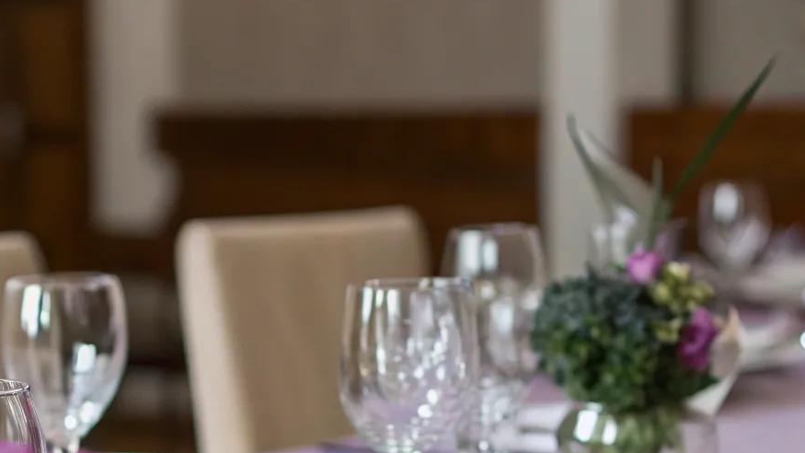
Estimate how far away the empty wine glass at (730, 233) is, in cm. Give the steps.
Edges: (730, 181), (731, 276)
Physical size ≈ 12.0 cm
Size in the image = √((731 − 730)² + (276 − 181)²) = 95 px
Focal length ≈ 3060 px
Distance = focal length × physical size / size in the image = 3060 × 12.0 / 95 = 386.5 cm
